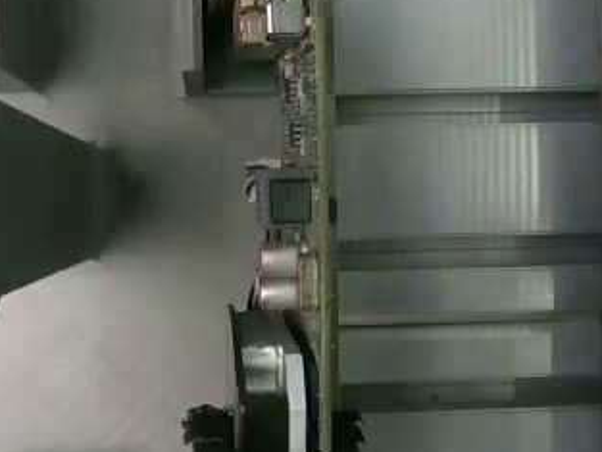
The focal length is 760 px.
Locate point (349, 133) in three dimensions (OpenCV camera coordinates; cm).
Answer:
(1.3, -2.5, 20.9)

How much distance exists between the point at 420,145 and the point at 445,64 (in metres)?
0.023

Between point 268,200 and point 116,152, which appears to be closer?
point 268,200

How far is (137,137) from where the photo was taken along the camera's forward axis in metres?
0.199

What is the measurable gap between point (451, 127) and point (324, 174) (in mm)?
94

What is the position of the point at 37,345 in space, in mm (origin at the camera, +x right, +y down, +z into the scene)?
(-71, 32, 198)

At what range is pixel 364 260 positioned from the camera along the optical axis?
0.694ft

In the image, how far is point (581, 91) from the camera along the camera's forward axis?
0.214 m

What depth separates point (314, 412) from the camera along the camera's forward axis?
0.130 meters

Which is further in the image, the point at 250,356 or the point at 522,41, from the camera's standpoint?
the point at 522,41

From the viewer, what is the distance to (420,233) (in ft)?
0.698

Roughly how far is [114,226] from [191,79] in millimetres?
49

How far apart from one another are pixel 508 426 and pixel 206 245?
0.323 feet

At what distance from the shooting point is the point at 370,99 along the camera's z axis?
21.0cm

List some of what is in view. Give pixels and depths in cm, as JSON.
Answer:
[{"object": "tray", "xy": [143, 339], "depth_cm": 20.1}]

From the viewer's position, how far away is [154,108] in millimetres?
199

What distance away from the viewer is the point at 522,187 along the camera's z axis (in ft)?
0.704
